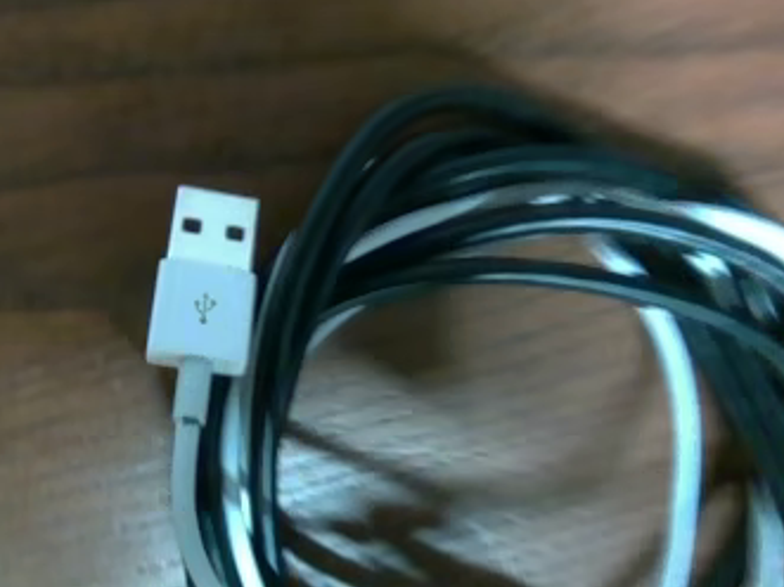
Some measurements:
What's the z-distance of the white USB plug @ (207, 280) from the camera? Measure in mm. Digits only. 104
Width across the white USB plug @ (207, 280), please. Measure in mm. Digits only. 13
